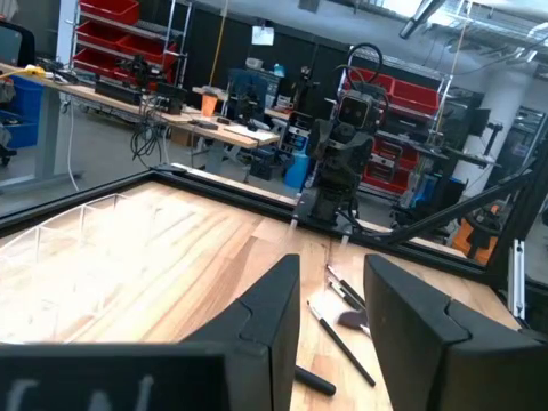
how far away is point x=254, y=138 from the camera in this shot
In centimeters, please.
209.7 cm
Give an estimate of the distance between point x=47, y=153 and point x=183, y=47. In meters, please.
2.352 m
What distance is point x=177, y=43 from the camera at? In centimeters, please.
444.2 cm
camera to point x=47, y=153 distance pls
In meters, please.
2.657 m
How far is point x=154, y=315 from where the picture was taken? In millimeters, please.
389 mm
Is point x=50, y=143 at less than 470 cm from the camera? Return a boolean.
true
